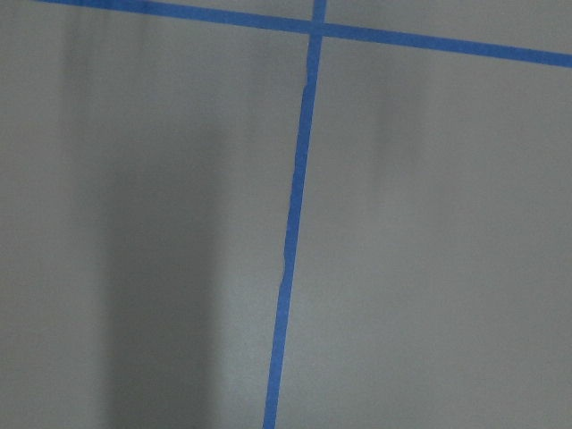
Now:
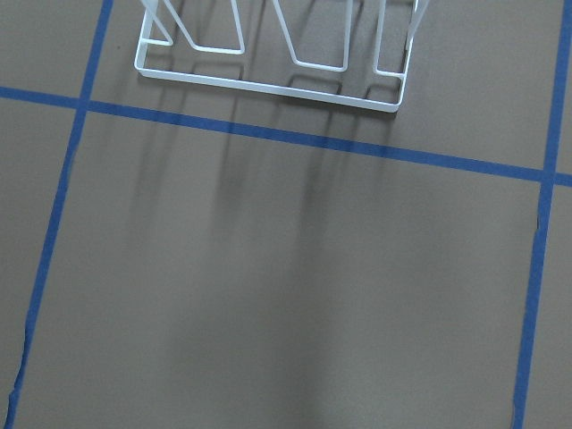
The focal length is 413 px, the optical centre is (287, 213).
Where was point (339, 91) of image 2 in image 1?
out of view
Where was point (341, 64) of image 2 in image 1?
out of view
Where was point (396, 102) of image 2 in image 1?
out of view
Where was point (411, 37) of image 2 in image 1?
out of view
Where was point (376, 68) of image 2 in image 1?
out of view
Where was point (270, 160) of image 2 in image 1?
[21, 23]
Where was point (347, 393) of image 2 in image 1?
[125, 261]
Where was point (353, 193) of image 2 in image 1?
[115, 56]
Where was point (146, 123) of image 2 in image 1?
out of view
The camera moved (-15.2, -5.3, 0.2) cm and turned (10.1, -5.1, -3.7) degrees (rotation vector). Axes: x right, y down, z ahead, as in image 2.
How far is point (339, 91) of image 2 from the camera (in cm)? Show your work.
Match in image 1: out of view, so can't triangulate
Depth ≈ 35.2 cm
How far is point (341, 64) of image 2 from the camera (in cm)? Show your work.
Match in image 1: out of view, so can't triangulate
Depth ≈ 35.4 cm
